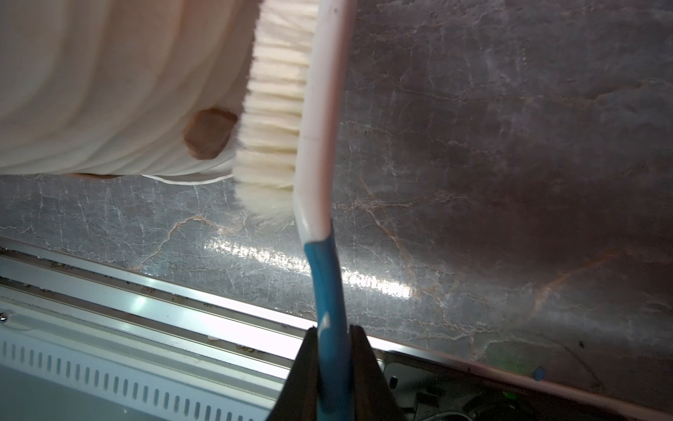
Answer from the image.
Query: i need the depth for the brush bristles at <272, 127>
Tell me briefly.
Result: Roughly 7.6 cm from the viewpoint.
Query: Distance from camera to point <210, 324>: does it exceed 50 cm?
Result: no
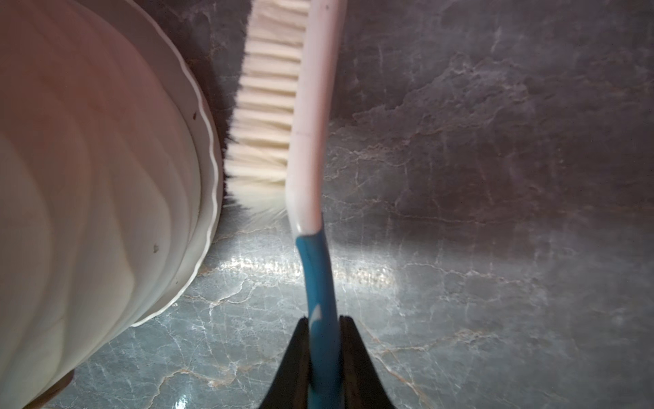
Query: i need the depth for point <171, 336>
Tell me briefly.
Result: Roughly 18.6 cm from the viewpoint.
Query: Distance from camera to point <514, 28>: does it exceed 20 cm?
Result: no
